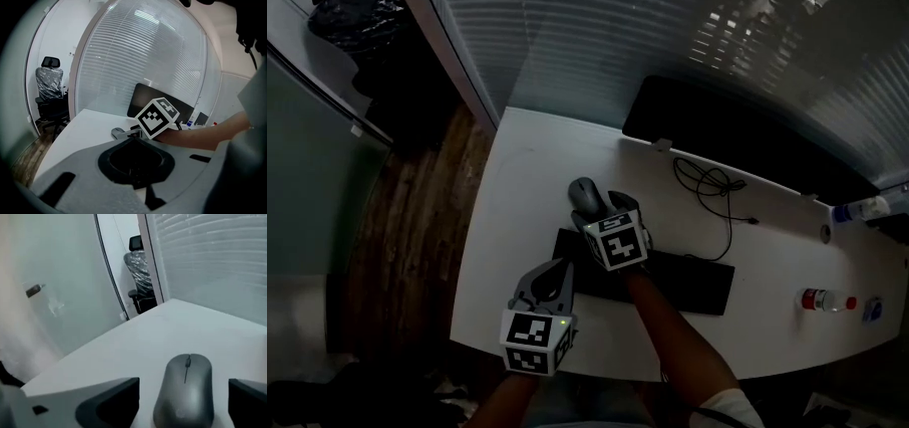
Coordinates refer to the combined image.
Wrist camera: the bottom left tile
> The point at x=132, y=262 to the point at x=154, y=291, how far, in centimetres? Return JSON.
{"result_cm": 97.2}
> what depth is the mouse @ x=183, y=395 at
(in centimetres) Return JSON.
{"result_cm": 9.3}
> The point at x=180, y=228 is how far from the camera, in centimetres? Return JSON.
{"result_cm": 25.1}
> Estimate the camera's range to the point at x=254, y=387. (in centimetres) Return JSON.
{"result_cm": 3.9}
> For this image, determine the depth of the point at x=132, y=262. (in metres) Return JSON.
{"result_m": 1.287}
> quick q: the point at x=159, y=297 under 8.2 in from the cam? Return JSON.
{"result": false}
